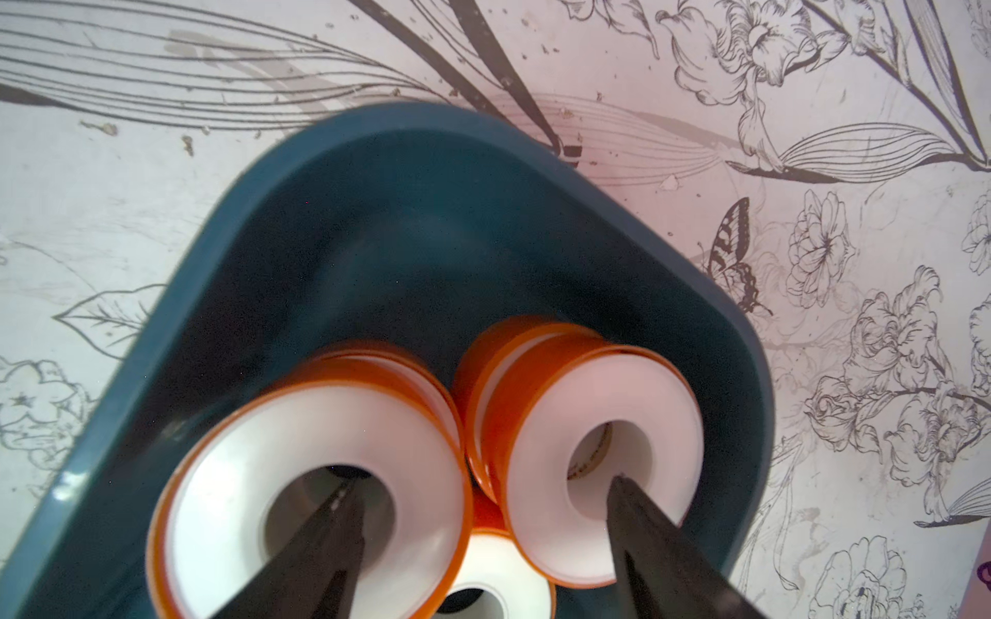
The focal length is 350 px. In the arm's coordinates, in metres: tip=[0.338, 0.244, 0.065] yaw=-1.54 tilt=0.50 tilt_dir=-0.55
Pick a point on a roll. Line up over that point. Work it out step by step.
Roll: pixel (338, 416)
Going straight down, the gripper lands at: (471, 465)
Gap right in the picture ~ -0.038 m
Gap up in the picture ~ 0.025 m
Picture right, in the arm's axes = (cos(yaw), sin(yaw)) = (cos(-1.54), sin(-1.54)) = (0.031, -1.000)
Picture up, in the arm's axes = (-sin(yaw), cos(yaw)) = (1.000, 0.031)
Move = gap right * picture right + gap up * picture up = -0.038 * (0.031, -1.000) + 0.025 * (1.000, 0.031) = (0.024, 0.039) m
New position = tip + move = (0.338, 0.244) + (0.024, 0.039) = (0.362, 0.283) m
Length of the move = sqrt(0.024**2 + 0.039**2) = 0.046 m
Lined up to begin with (within 0.02 m)? 0.046 >= 0.02, so no
